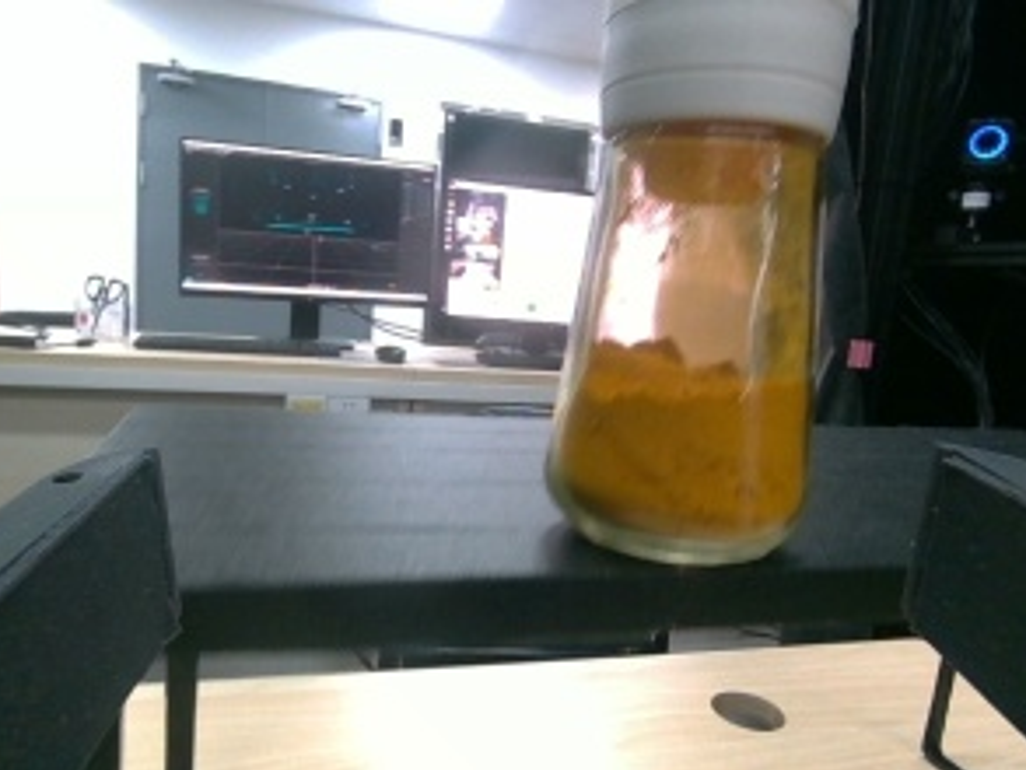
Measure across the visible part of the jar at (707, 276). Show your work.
Physical size ≈ 5.6 cm
Endpoints: (587, 263), (817, 288)
Size in pixels = √((817 − 587)² + (288 − 263)²) = 231 px
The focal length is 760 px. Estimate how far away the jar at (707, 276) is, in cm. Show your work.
Depth = focal length × physical size / size in pixels = 760 × 5.6 / 231 = 18.4 cm
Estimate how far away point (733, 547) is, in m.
0.179
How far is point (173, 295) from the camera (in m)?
3.768
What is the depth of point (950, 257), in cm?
134.9
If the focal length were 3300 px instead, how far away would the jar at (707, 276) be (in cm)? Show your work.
Depth = focal length × physical size / size in pixels = 3300 × 5.6 / 231 = 80.0 cm
